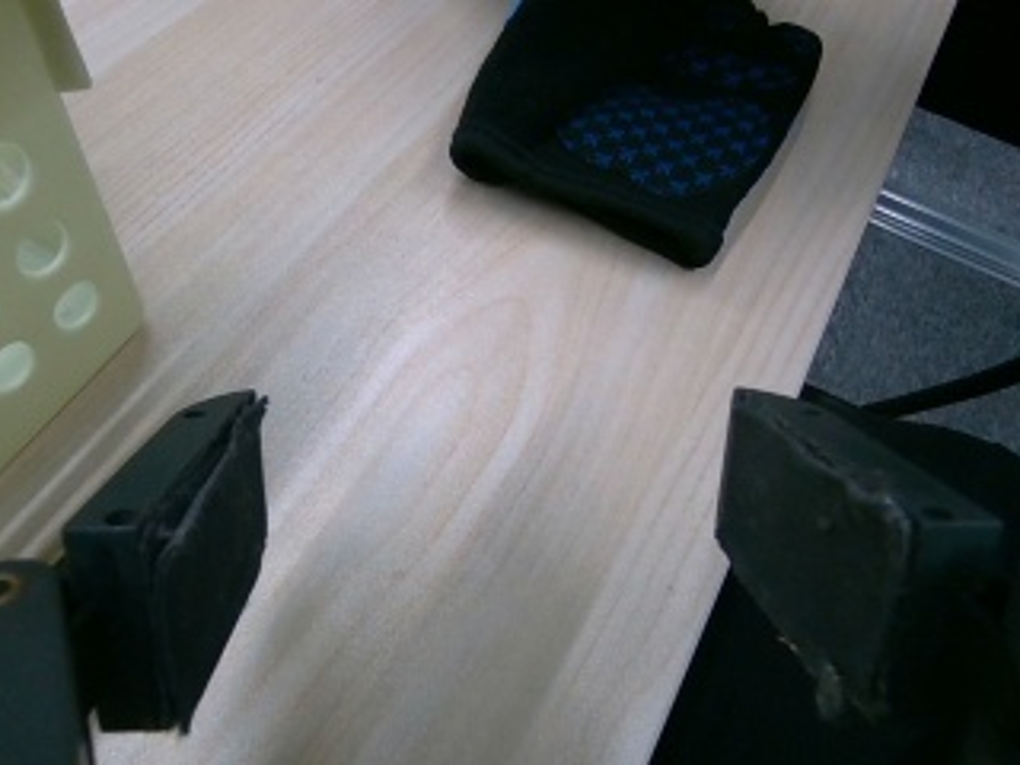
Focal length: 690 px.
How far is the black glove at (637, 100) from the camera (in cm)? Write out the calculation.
True size ≈ 7.4 cm
Endpoints: (500, 44), (771, 156)
Size in pixels = √((771 - 500)² + (156 - 44)²) = 293 px
Depth = focal length · true size / size in pixels = 690 · 7.4 / 293 = 17.4 cm
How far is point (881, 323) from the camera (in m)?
1.045
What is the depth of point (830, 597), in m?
0.072
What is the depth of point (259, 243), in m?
0.159
